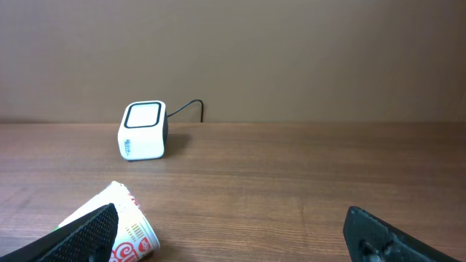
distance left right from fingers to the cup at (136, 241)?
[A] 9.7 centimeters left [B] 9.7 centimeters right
[A]
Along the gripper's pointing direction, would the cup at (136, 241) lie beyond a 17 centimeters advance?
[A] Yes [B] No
[B]
